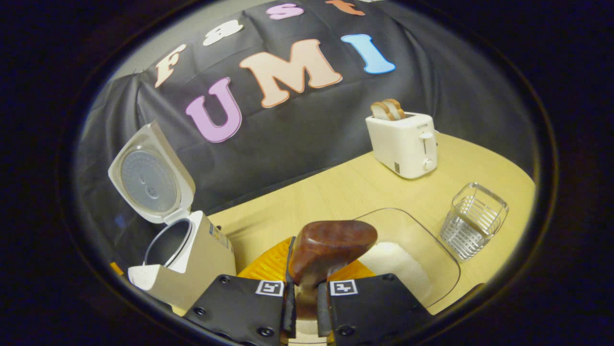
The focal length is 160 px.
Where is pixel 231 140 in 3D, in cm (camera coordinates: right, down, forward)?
(-33.1, -18.4, 59.7)

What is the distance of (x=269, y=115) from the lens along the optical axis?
1.857ft

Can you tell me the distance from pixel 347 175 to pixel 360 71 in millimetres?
526

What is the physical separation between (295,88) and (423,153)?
525mm

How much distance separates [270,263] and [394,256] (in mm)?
209

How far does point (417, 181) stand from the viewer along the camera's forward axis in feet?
1.11

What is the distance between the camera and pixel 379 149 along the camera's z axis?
445 millimetres

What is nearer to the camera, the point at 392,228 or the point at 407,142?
the point at 392,228

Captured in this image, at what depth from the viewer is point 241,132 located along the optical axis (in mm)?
588

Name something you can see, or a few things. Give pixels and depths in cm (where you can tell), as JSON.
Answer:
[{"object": "clear glass rice tray", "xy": [431, 249]}, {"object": "dark wooden spoon", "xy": [326, 249], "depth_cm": 5.4}]

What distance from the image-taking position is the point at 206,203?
2.360 feet

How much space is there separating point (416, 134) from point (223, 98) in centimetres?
70.5

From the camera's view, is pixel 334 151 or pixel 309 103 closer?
pixel 309 103

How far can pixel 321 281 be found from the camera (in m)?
0.07

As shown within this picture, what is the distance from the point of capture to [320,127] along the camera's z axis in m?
0.61

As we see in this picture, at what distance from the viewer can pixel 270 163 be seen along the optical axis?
66.2cm

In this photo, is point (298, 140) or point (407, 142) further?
point (298, 140)

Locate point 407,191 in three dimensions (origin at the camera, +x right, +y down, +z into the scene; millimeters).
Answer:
(254, 40, 331)
